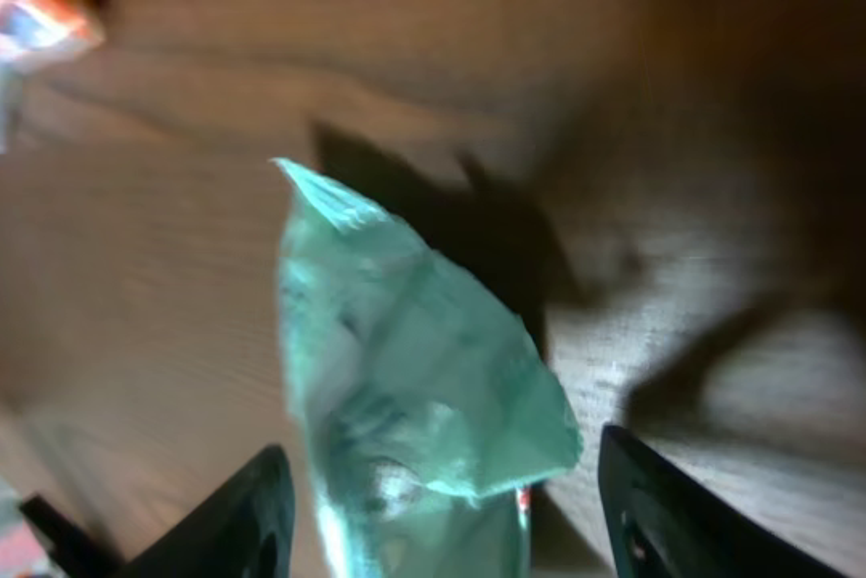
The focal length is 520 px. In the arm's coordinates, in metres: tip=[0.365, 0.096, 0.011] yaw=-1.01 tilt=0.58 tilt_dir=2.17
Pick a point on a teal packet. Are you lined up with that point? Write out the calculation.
Teal packet: at (427, 403)
Spot straight below the gripper: (427, 478)
Gap right in the picture ≈ -0.001 m
Gap up in the picture ≈ 0.015 m
Picture right, in the arm's axes = (cos(yaw), sin(yaw)) = (cos(-1.01), sin(-1.01)) = (0.532, -0.847)
Picture up, in the arm's axes = (-sin(yaw), cos(yaw)) = (0.847, 0.532)
Move = gap right · picture right + gap up · picture up = -0.001 · (0.532, -0.847) + 0.015 · (0.847, 0.532) = (0.012, 0.009) m
Goal = tip + move = (0.365, 0.096) + (0.012, 0.009) = (0.377, 0.105) m
Distance to move = √(0.012² + 0.009²) = 0.015 m
Lined up (within 0.02 m)? 0.015 < 0.02, so yes
